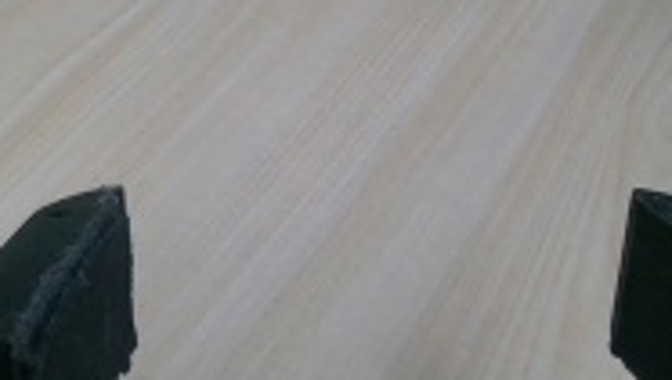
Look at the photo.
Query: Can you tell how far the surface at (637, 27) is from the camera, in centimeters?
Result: 25.0
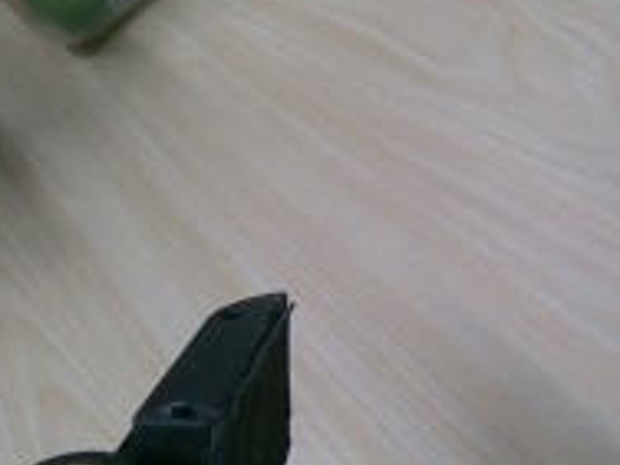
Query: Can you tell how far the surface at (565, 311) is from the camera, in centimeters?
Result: 16.4
